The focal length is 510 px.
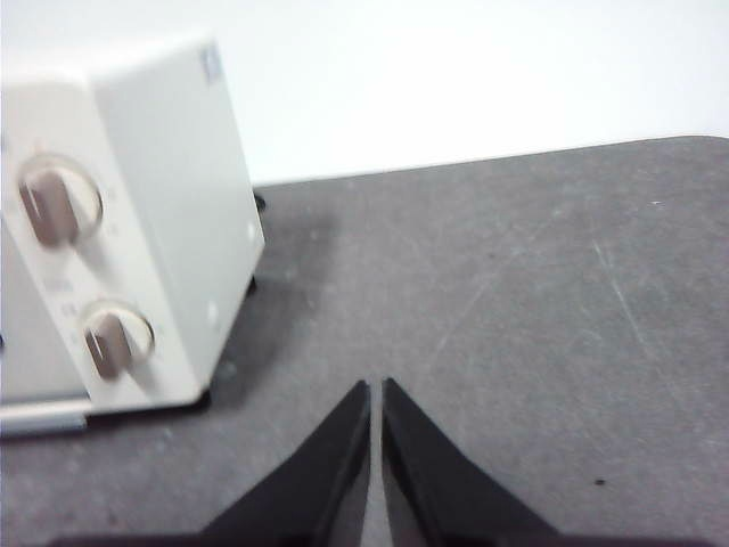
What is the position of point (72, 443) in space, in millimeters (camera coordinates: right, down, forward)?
(-184, 105, 316)

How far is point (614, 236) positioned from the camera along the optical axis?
0.47 m

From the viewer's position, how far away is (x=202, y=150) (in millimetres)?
335

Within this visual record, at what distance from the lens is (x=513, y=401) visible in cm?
30.7

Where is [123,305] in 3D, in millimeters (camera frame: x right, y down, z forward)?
(-128, 17, 264)

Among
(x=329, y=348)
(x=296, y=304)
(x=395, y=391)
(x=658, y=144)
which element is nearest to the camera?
(x=395, y=391)

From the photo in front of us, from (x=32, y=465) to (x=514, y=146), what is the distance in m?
0.63

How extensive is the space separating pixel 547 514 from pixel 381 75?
0.56 m

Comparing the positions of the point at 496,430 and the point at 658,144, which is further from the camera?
the point at 658,144

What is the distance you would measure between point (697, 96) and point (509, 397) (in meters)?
0.57

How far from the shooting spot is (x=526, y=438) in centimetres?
28.2

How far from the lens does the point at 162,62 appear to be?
0.944 ft

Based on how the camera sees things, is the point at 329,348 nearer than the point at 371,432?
No

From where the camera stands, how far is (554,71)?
65.2 centimetres

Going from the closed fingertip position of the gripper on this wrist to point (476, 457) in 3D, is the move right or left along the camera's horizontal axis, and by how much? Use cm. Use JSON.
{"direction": "right", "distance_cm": 5.4}

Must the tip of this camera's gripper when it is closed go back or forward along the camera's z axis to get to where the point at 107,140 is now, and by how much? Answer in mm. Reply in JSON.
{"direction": "forward", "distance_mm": 101}

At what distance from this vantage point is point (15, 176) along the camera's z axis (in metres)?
0.23

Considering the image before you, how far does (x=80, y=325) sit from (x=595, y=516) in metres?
0.27

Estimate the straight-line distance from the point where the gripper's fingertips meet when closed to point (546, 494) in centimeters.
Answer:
17.1

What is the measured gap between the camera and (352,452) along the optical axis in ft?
0.28

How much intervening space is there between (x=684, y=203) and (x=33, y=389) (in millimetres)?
571

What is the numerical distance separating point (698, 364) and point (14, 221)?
38.3 centimetres

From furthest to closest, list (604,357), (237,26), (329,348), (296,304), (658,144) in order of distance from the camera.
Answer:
(658,144), (237,26), (296,304), (329,348), (604,357)

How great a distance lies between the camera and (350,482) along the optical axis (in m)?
0.09

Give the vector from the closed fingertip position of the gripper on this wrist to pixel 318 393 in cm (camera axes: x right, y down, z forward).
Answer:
(-3.7, 4.9, 20.9)

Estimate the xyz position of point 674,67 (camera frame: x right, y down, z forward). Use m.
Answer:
(0.379, -0.257, 0.647)
